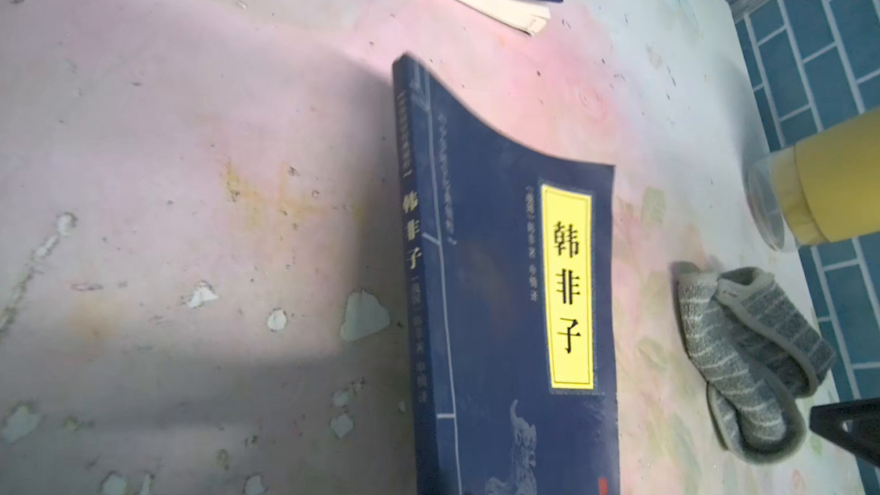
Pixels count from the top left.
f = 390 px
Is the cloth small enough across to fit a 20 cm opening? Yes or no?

yes

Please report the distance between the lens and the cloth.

28.6 cm

